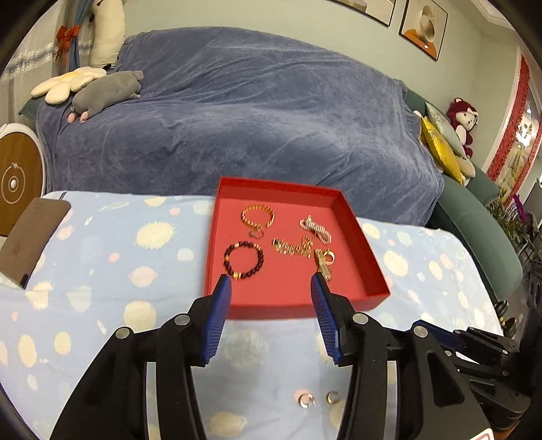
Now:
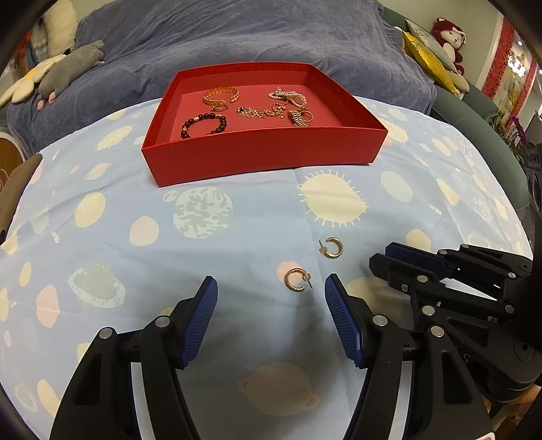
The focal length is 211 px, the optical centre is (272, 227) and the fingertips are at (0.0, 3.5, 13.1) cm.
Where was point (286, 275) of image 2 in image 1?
[299, 397]
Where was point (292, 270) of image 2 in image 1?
[303, 394]
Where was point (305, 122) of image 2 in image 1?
[328, 266]
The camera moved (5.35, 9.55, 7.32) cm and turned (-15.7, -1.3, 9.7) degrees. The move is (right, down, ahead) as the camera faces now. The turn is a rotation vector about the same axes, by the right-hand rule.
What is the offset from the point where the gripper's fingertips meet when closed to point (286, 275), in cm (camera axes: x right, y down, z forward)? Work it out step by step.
In image 1: (299, 397)
Lens distortion: too large to triangulate
Estimated depth ≈ 15.0 cm
Right of the camera = (x − centre x) × depth ÷ focal length = (286 − 272) × 15.0 ÷ 211 = 1.0 cm
Down from the camera = (y − centre y) × depth ÷ focal length = (275 − 227) × 15.0 ÷ 211 = 3.4 cm
Offset = (right, down, depth) − fingertips = (1.0, 3.4, 15.0) − (0.0, 3.5, 13.1) = (1.0, -0.1, 1.9) cm
Would the fingertips close on that exact spot? no
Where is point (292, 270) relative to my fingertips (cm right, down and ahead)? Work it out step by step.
In image 1: (303, 394)
Lens distortion: too large to triangulate
Estimated depth ≈ 15.1 cm
Right of the camera = (x − centre x) × depth ÷ focal length = (292 − 272) × 15.1 ÷ 211 = 1.4 cm
Down from the camera = (y − centre y) × depth ÷ focal length = (270 − 227) × 15.1 ÷ 211 = 3.1 cm
Offset = (right, down, depth) − fingertips = (1.4, 3.1, 15.1) − (0.0, 3.5, 13.1) = (1.4, -0.4, 2.0) cm
Would the fingertips close on that exact spot? no
